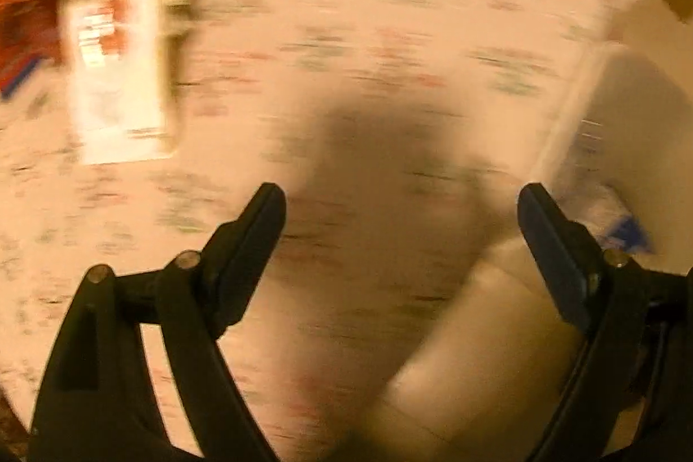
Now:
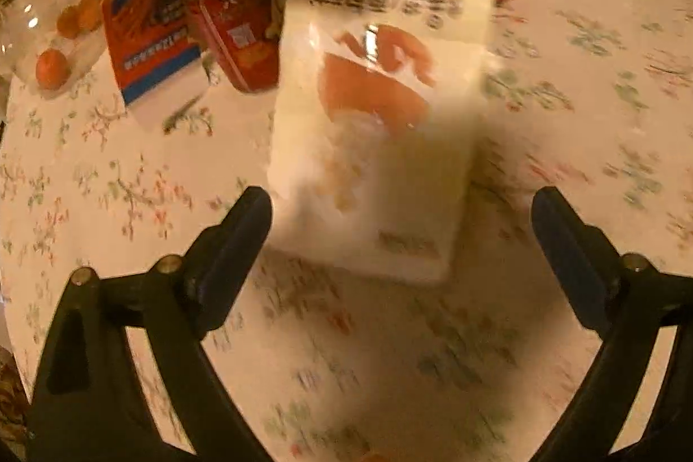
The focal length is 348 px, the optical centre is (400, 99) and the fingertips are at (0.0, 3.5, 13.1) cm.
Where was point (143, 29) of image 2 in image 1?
[1, 51]
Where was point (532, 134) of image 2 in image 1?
[228, 38]
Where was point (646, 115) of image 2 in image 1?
out of view
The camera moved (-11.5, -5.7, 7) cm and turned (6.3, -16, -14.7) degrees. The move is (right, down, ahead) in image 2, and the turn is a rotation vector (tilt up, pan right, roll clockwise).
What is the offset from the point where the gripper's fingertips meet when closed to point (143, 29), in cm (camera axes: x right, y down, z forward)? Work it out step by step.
Match in image 1: (1, 51)
Lens distortion: too large to triangulate
Depth by eye ~ 15.2 cm
Right of the camera ~ -14.4 cm
Down from the camera ~ -3.9 cm
From the fingertips = (right, down, depth) - fingertips = (-14.4, -3.9, 15.2) - (0.0, 3.5, 13.1) = (-14.4, -7.4, 2.1) cm
Between the fingers? no
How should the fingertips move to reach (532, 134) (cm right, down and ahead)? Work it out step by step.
Match in image 1: (228, 38)
Lens distortion: too large to triangulate
Depth by eye ~ 17.8 cm
Right of the camera ~ 7.2 cm
Down from the camera ~ 1.9 cm
From the fingertips = (right, down, depth) - fingertips = (7.2, 1.9, 17.8) - (0.0, 3.5, 13.1) = (7.2, -1.6, 4.7) cm
Between the fingers? no
